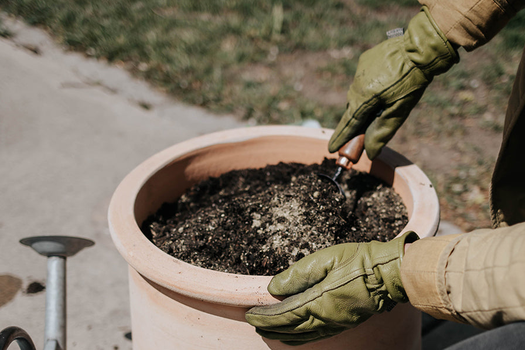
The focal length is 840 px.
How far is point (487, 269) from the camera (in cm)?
92.1
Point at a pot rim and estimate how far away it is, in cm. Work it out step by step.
Position in the image: (228, 281)
Edges: (115, 243), (429, 183)
Size in pixels = √((429 - 115)² + (243 - 183)²) = 320 px
Physical size ≈ 43.1 cm
Depth = focal length × physical size / size in pixels = 840 × 43.1 / 320 = 113.1 cm
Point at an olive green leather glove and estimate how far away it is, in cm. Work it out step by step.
Position in the image: (332, 291)
Edges: (256, 327), (418, 238)
Size in pixels = √((418 - 256)² + (327 - 238)²) = 185 px
Physical size ≈ 22.4 cm
Depth = focal length × physical size / size in pixels = 840 × 22.4 / 185 = 101.7 cm
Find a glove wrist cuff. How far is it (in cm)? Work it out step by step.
Position in the image: (395, 268)
Edges: (391, 298), (404, 232)
Size in pixels = √((404 - 391)² + (298 - 232)²) = 67 px
Physical size ≈ 8.1 cm
Depth = focal length × physical size / size in pixels = 840 × 8.1 / 67 = 101.6 cm
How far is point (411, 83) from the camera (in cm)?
124.2
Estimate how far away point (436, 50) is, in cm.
121.5
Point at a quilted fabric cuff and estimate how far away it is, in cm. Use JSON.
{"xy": [466, 7], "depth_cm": 117.3}
